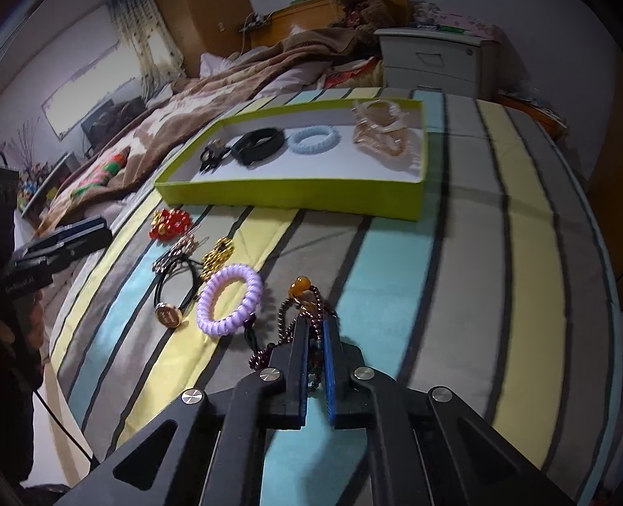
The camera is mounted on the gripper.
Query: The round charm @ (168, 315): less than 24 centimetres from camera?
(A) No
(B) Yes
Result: B
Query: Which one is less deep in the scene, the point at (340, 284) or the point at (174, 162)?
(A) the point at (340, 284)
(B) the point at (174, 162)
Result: A
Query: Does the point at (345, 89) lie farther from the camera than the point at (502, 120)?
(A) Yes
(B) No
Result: A
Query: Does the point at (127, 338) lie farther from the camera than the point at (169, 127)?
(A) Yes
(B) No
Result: B
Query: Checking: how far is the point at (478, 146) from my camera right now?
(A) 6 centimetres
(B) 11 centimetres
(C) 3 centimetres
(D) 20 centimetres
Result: D
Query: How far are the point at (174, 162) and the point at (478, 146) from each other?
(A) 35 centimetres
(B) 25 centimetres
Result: A
